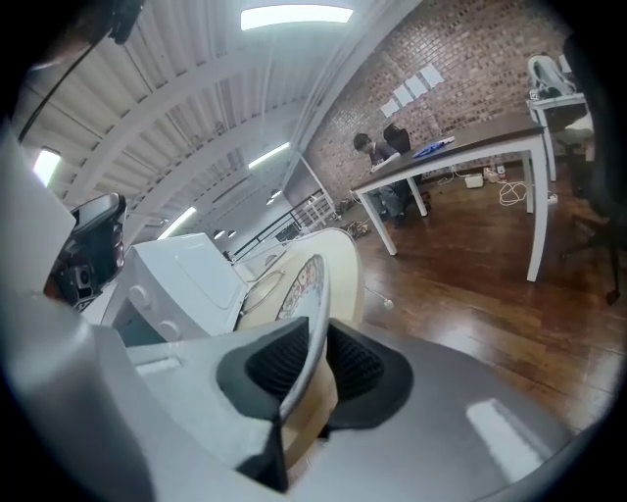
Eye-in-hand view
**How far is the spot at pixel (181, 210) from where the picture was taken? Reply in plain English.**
From the look of it, the spot at pixel (181, 210) is 10.5 feet from the camera.

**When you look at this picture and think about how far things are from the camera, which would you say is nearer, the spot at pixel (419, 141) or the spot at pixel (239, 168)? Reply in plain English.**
Of the spot at pixel (419, 141) and the spot at pixel (239, 168), the shallower in depth is the spot at pixel (419, 141).

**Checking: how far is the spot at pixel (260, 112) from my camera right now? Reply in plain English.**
From the lens, the spot at pixel (260, 112) is about 7.2 feet away.

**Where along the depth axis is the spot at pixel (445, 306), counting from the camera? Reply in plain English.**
The camera is separated from the spot at pixel (445, 306) by 2.1 feet.

